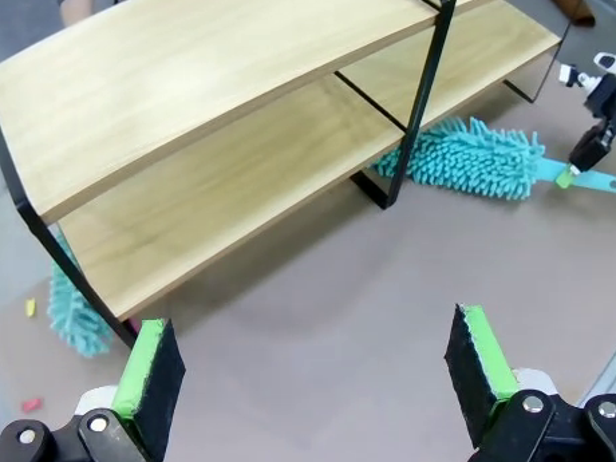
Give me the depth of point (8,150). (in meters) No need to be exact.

Close to 0.29 meters.

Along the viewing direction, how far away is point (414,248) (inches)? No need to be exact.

Point (414,248) sits about 27 inches away.

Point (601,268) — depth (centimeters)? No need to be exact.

The depth is 67 centimeters.

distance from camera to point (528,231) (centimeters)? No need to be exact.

Point (528,231) sits about 71 centimeters away.

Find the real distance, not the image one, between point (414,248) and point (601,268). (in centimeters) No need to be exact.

Roughly 32 centimeters.

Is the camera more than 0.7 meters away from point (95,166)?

nope

